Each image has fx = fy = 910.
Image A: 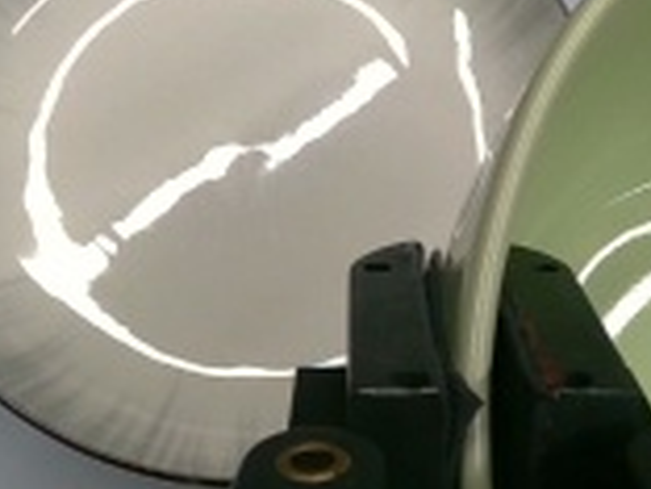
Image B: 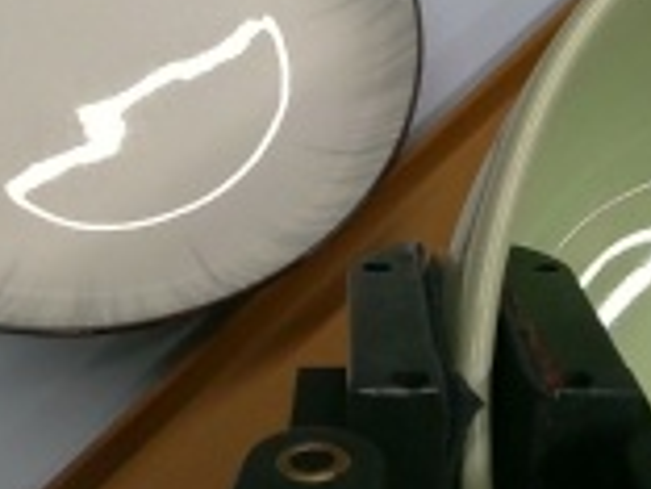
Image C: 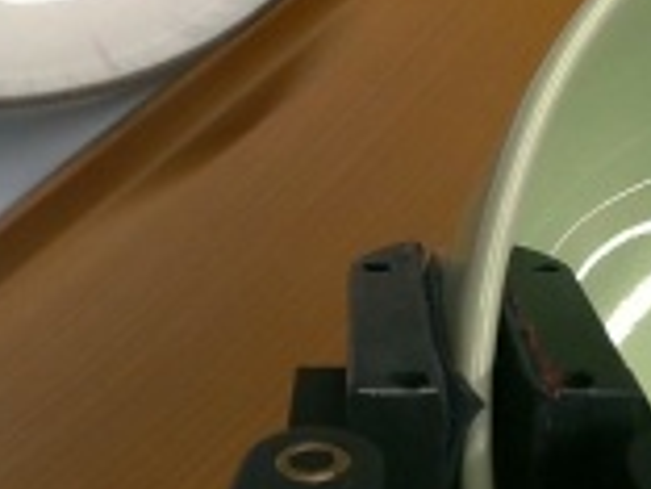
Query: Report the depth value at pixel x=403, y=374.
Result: It's 7.9 cm away.
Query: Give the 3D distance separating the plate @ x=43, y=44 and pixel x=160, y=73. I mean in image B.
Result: approx 3.3 cm
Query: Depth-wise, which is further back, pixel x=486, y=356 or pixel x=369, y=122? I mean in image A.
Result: Farther: pixel x=369, y=122
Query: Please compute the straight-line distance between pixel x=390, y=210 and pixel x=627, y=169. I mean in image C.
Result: I'd say 8.9 cm.
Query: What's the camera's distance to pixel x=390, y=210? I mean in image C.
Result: The camera is 23.1 cm from pixel x=390, y=210.
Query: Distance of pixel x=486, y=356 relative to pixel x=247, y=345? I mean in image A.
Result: 15.4 cm or so.
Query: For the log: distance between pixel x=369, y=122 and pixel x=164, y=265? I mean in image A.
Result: I'd say 7.1 cm.
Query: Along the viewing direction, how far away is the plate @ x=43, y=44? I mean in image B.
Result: Around 26.3 cm.
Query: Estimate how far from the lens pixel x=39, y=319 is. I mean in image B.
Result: Estimated at 21.6 cm.
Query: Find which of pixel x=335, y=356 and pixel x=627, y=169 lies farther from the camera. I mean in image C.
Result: Pixel x=335, y=356.
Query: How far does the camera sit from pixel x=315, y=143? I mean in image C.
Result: Estimated at 23.2 cm.
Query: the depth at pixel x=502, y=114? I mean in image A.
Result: Roughly 25.9 cm from the viewpoint.
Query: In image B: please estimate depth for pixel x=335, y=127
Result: Approximately 25.9 cm.
